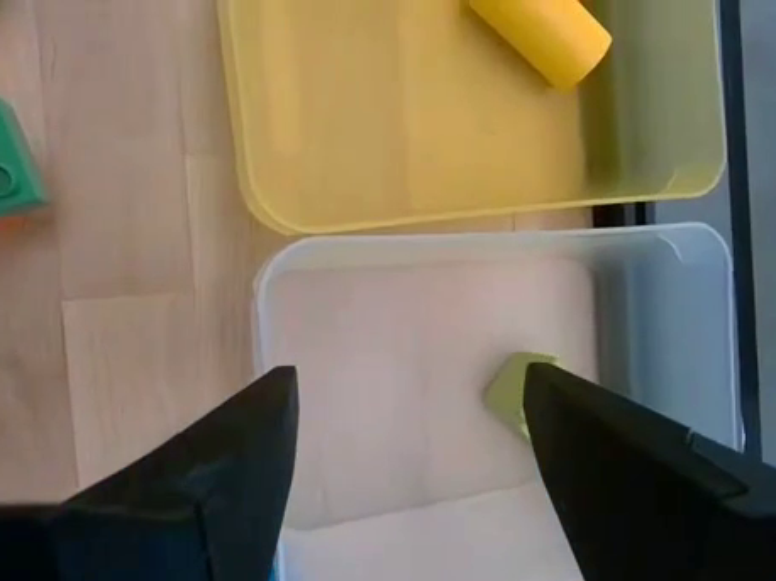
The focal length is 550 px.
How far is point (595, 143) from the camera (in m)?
0.266
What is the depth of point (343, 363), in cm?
23.4
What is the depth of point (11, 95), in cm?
19.2
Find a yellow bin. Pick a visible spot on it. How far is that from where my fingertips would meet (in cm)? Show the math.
Where the fingertips would meet: pixel (408, 399), depth ~ 10.9 cm
Yellow bin: pixel (321, 153), depth ~ 22.9 cm
Ahead = object depth - fingertip depth = 22.9 - 10.9 = 12.0 cm
Right of the fingertips ~ -2.5 cm
Down from the fingertips ~ -8.2 cm
Straight-line distance = sqrt(ahead**2 + right**2 + down**2) = sqrt(12.0**2 + (-2.5)**2 + (-8.2)**2) = 14.7 cm
